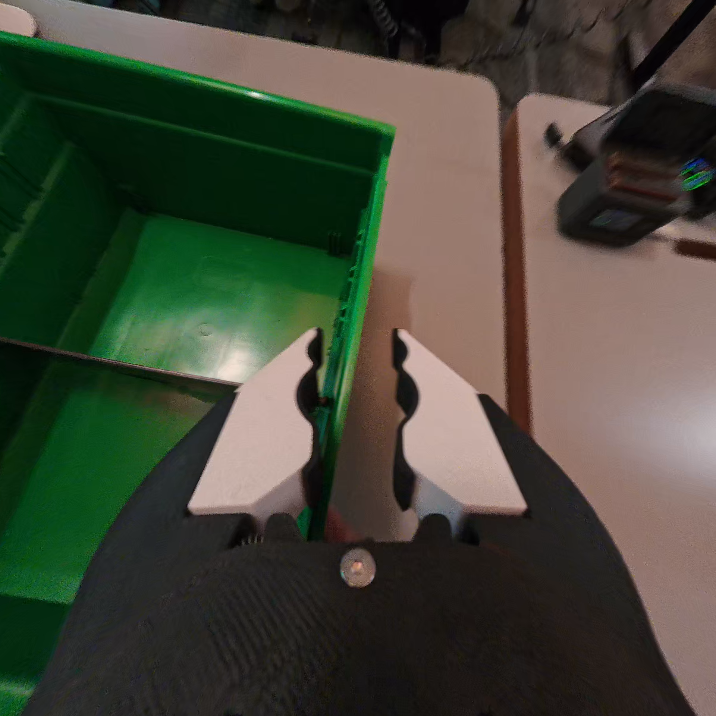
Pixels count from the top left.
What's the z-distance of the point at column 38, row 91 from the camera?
approximately 6.5 in
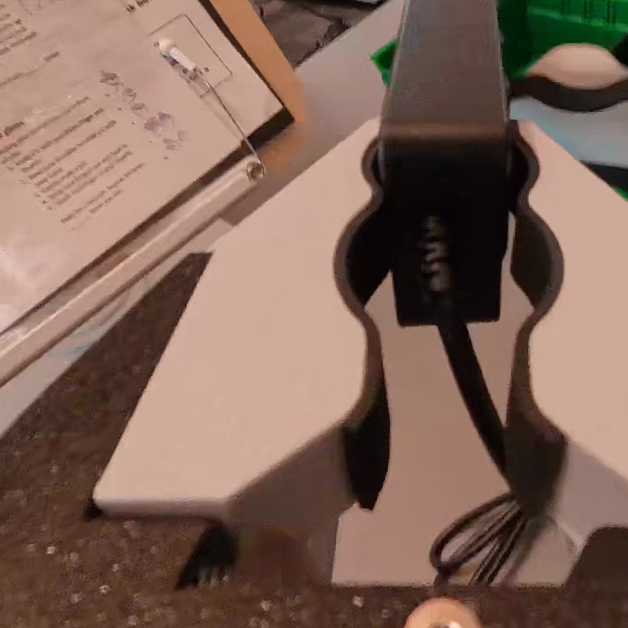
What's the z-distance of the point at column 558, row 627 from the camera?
approximately 2.1 in
